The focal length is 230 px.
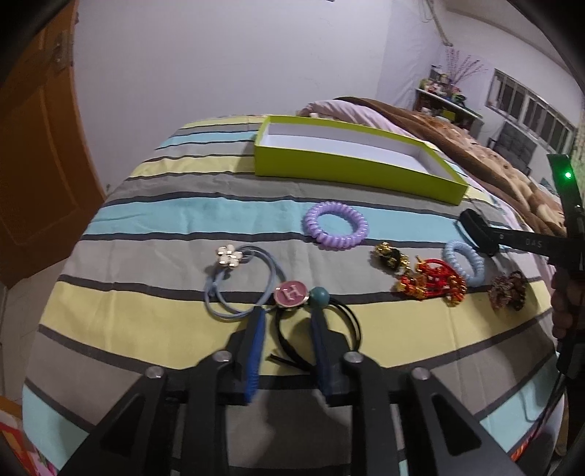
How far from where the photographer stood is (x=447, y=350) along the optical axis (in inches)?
4.57

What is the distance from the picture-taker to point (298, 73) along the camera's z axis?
1066mm

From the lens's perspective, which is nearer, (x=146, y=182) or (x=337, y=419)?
(x=337, y=419)

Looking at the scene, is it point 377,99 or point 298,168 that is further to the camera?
point 377,99

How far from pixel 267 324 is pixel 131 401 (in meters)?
0.087

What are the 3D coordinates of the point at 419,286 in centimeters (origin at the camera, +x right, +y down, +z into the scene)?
(9.5, 2.2, 14.4)

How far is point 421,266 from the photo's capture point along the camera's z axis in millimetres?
146

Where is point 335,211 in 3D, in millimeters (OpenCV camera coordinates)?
(40, -39, 196)

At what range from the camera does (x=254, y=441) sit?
8.0 cm

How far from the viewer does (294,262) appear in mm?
158

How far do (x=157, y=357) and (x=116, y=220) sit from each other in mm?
152

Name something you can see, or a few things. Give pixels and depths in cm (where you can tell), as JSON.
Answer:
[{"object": "empty lime-green box", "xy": [351, 167], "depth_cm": 21.9}, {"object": "black hair tie", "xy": [350, 320]}]

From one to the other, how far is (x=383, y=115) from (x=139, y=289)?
2.524 feet

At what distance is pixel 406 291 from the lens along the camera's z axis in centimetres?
14.2

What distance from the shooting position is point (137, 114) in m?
0.766

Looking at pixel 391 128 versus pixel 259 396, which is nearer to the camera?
pixel 259 396

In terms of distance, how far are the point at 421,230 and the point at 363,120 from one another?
0.541 meters

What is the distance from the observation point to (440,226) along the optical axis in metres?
0.207
